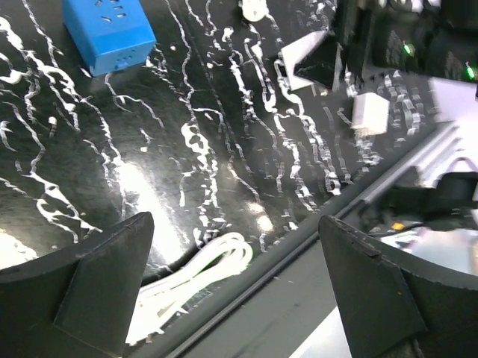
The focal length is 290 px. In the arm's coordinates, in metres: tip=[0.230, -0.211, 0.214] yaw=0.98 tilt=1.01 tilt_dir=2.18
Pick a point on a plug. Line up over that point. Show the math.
Plug: at (112, 33)
Spot straight below the gripper: (145, 204)
Offset right in the picture ≈ -0.047 m
Offset up in the picture ≈ 0.153 m
Picture right, in the arm's axes = (cos(yaw), sin(yaw)) = (cos(0.98), sin(0.98)) = (0.557, 0.830)
Picture up, in the arm's axes = (-sin(yaw), cos(yaw)) = (-0.830, 0.557)
Move = offset right · picture right + offset up · picture up = -0.047 · (0.557, 0.830) + 0.153 · (-0.830, 0.557) = (-0.153, 0.046) m
Goal = tip + move = (0.230, -0.211) + (-0.153, 0.046) = (0.077, -0.165) m
Distance to move = √((-0.153)² + 0.046²) = 0.160 m
Lined up before moving (within 0.02 m)? 0.160 ≥ 0.02, so no
